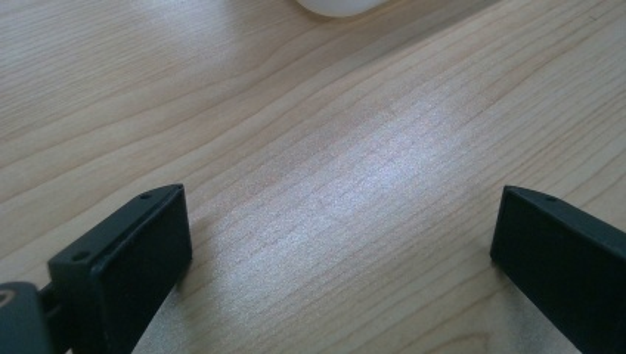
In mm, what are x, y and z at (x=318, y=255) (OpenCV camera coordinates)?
(2, 24, 99)

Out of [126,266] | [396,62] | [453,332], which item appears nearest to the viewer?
[126,266]

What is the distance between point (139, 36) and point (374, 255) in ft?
0.451

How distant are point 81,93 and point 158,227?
93 millimetres

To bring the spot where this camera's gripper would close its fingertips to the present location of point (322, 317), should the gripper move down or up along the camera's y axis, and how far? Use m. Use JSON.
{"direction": "down", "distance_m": 0.033}

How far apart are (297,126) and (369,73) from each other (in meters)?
0.039

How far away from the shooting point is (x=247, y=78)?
13.0cm

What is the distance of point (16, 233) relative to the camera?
10.3 centimetres

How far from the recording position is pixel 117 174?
112mm

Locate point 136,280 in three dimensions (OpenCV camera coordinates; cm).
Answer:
(-3.5, 2.1, 6.4)

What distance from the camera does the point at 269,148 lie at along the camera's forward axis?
0.116m

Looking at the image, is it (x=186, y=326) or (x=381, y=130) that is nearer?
(x=186, y=326)

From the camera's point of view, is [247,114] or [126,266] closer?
[126,266]

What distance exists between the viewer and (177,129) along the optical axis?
12.0 centimetres

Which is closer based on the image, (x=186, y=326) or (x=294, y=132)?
(x=186, y=326)

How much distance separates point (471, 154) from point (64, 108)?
0.156 metres

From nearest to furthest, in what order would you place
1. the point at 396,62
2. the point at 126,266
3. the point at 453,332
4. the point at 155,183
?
the point at 126,266, the point at 453,332, the point at 155,183, the point at 396,62

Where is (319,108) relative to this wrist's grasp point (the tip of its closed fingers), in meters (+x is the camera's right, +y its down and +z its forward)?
(-0.007, -0.034, 0.010)

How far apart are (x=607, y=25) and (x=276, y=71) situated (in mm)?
148

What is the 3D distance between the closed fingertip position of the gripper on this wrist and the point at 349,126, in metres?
0.028

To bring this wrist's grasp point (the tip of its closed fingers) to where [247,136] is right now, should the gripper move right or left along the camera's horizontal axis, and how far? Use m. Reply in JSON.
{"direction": "left", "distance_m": 0.034}

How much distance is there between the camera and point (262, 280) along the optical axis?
9.6cm

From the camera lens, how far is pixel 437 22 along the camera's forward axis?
14.4cm

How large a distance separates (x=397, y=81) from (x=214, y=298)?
104mm

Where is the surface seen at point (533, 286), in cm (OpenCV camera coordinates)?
(5.2, 2.6, 7.4)

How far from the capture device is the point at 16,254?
3.92 inches

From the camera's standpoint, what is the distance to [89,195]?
0.108 meters
